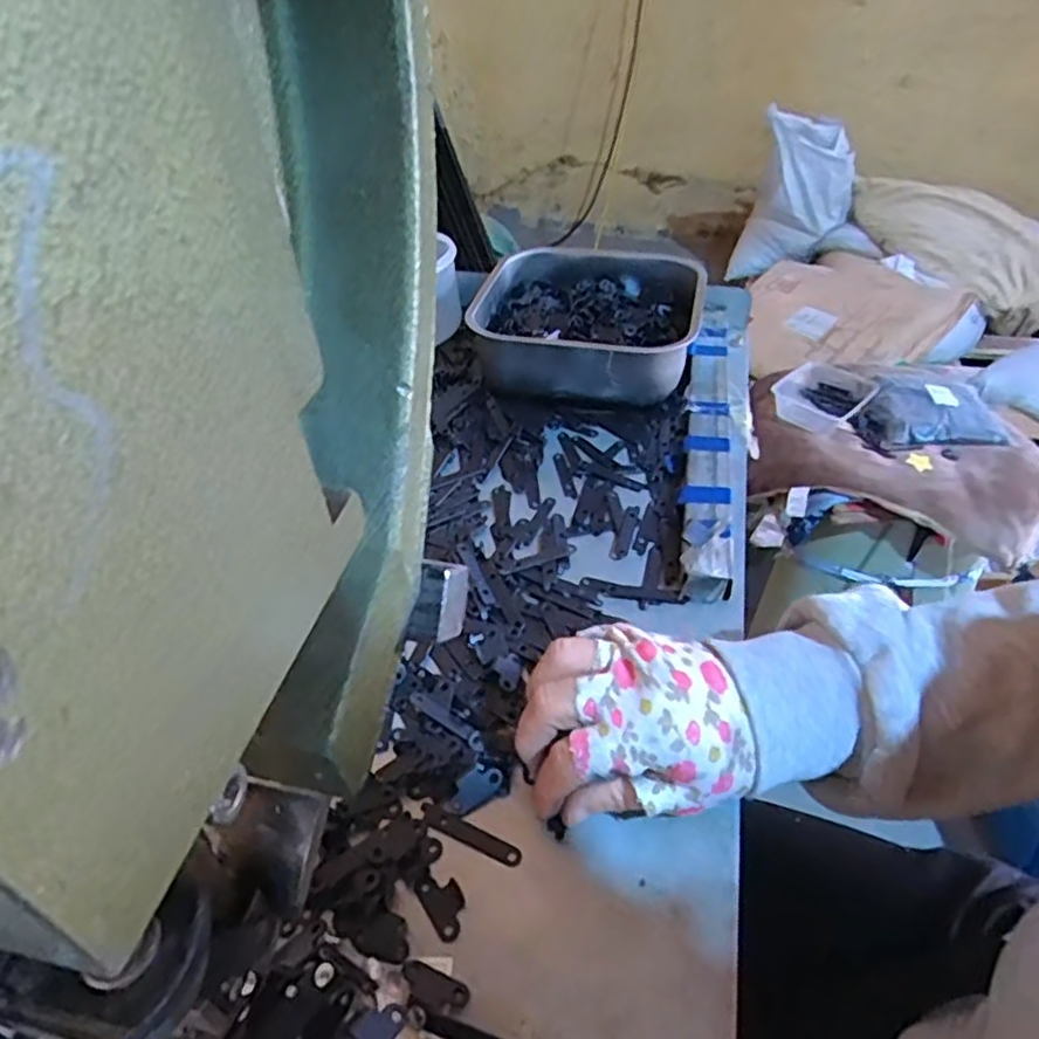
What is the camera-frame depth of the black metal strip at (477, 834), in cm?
35.2
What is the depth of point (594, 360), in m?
0.61
